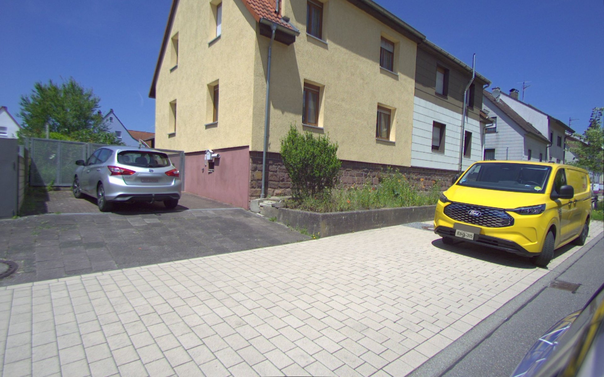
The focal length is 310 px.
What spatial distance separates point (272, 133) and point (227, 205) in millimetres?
2524

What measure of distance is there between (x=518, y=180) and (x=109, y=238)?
26.5ft

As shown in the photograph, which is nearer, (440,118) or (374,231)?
(374,231)

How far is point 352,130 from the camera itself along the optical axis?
1173 cm

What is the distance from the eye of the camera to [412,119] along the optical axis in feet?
47.1

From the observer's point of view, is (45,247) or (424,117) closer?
(45,247)

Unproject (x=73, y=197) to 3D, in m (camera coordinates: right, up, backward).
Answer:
(-6.54, -0.37, -9.11)

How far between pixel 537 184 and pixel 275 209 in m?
5.88

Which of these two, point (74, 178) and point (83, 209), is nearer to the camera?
point (83, 209)

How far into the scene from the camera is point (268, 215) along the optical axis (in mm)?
8689

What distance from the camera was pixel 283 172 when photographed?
32.1 ft

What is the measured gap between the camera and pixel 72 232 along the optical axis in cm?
554

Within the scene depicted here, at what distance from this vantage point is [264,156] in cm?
917

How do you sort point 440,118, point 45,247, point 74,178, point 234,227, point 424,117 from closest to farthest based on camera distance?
point 45,247 < point 234,227 < point 74,178 < point 424,117 < point 440,118

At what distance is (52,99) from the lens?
2286 cm

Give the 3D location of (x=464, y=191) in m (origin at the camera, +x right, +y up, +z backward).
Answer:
(3.39, -0.12, -6.35)

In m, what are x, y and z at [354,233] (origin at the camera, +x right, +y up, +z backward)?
(1.36, -1.14, -7.53)

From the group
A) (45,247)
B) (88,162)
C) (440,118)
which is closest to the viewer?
(45,247)

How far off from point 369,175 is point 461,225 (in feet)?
18.0

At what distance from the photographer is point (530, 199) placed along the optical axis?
5541 mm

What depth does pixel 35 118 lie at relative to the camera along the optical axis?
23.3 m

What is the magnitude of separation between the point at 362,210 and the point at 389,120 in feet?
22.9

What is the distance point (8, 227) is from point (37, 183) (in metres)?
5.55
